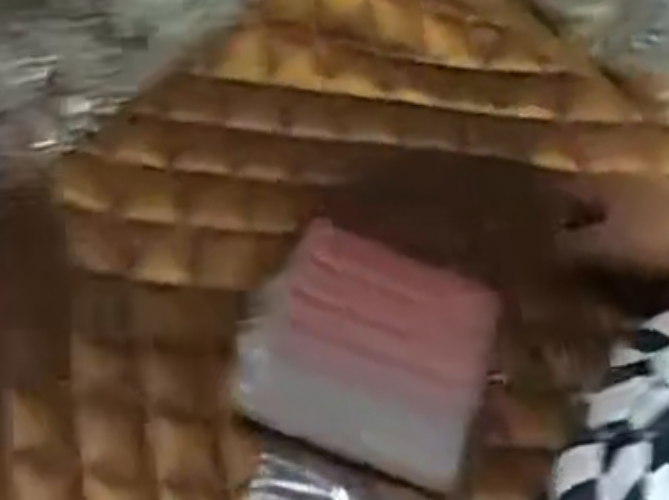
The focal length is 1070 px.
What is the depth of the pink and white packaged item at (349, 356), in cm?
62.5
